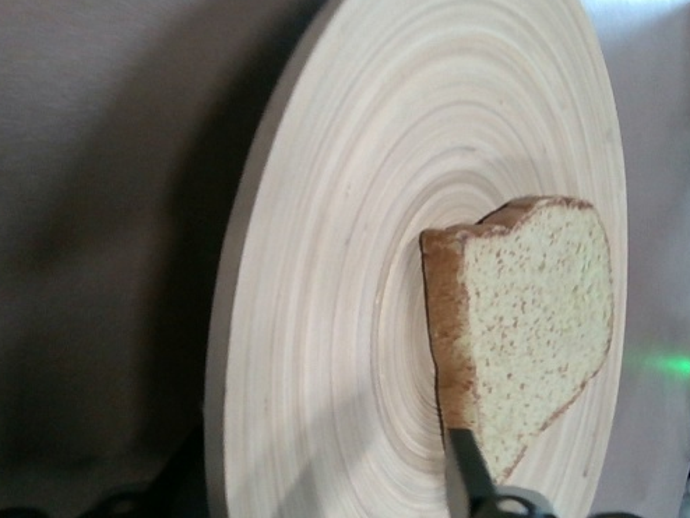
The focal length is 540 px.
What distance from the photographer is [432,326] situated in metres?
0.222

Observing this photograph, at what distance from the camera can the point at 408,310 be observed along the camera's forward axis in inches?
8.37

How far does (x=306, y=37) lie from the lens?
128 millimetres

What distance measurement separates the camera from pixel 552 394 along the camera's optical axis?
0.870 ft

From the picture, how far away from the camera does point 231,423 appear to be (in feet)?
0.383

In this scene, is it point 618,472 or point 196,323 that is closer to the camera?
point 196,323

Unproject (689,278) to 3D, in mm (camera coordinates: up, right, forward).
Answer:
(-32, 573, 872)

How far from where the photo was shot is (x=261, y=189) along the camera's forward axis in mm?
118

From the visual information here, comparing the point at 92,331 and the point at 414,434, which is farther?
the point at 414,434

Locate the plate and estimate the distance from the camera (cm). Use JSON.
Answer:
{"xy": [333, 346], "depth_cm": 16.8}

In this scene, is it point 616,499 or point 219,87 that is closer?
point 219,87

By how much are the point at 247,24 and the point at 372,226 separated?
73 millimetres

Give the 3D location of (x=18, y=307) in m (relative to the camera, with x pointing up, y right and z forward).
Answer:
(-0.011, -0.071, 0.120)

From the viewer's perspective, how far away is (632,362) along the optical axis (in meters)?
0.577

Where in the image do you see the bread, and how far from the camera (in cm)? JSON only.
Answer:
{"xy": [535, 309], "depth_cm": 25.1}

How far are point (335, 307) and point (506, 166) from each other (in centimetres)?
13.5

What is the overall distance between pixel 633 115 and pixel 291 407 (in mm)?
514

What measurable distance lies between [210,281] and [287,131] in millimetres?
55

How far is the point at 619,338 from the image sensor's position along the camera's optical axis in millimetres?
334
